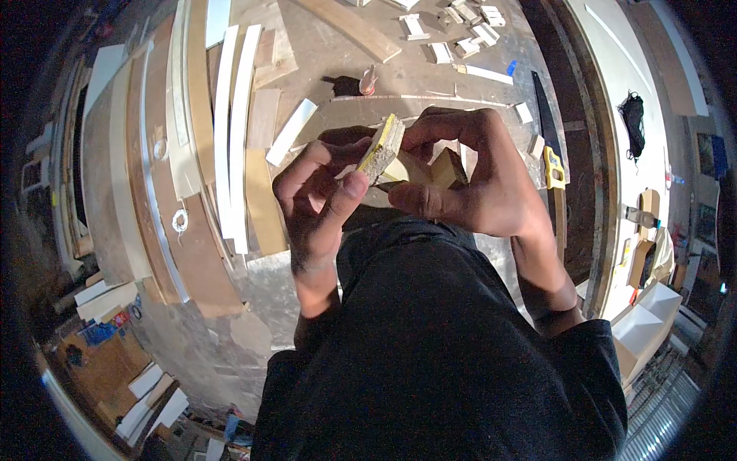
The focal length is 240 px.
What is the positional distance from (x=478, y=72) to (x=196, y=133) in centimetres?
83.8

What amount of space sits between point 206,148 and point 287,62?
1.096ft

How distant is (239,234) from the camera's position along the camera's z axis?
0.60 m

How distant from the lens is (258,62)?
0.49 metres

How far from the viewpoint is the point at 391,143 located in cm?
14.5

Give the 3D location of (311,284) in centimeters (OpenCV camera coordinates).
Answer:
(-6.5, 5.8, 24.1)

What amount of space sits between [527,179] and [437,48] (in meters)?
0.60

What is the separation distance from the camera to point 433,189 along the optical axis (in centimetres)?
14.3

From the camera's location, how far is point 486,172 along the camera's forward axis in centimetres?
13.8

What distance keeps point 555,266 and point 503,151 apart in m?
0.14

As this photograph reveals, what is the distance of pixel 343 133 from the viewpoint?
19.0 centimetres

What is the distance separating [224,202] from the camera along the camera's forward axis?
573 millimetres

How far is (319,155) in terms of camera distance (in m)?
0.17

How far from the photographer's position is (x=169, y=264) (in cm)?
58.4

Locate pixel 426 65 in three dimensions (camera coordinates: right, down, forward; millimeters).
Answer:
(147, -454, 534)

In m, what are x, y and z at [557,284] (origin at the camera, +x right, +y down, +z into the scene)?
(0.210, 0.063, 0.206)
